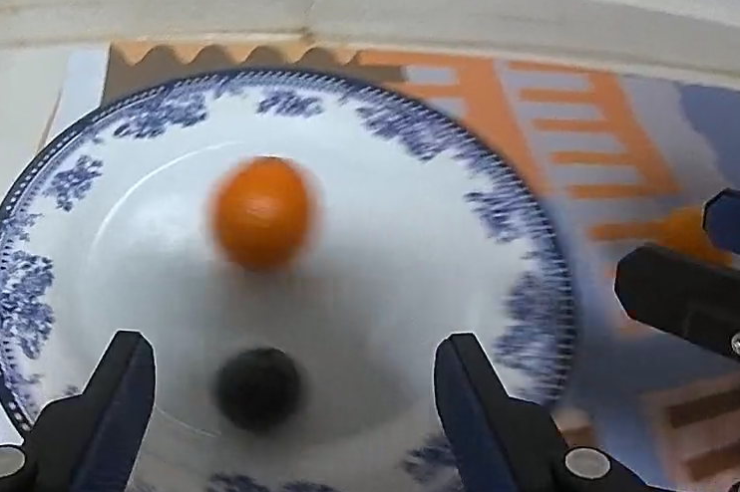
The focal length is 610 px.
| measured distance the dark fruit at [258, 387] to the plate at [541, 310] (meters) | 0.106 |
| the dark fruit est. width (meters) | 0.026 |
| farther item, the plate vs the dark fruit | plate |
